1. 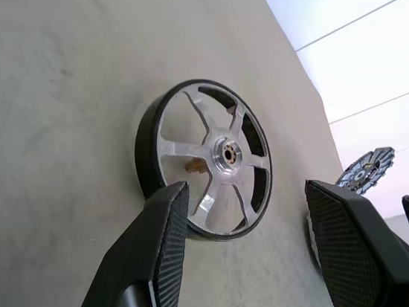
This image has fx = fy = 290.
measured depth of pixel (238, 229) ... 15.8cm.
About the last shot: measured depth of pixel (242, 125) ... 17.3cm.
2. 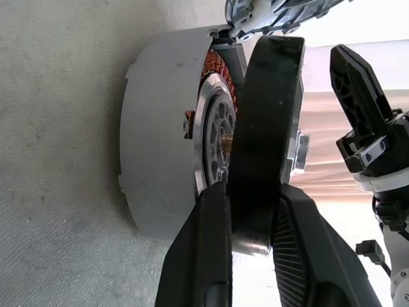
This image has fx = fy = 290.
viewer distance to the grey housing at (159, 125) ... 9.0cm.
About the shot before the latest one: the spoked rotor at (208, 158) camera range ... 14.9cm.
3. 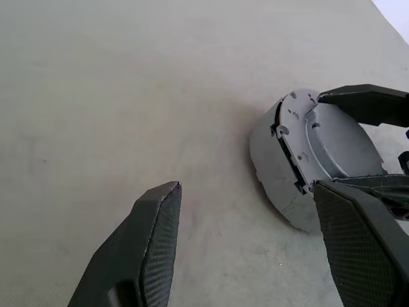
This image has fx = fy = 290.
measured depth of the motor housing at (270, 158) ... 16.3cm.
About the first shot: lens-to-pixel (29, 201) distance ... 9.5cm.
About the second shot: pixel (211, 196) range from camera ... 8.5cm.
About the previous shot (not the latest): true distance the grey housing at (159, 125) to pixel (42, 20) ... 4.0cm.
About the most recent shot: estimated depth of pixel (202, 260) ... 13.5cm.
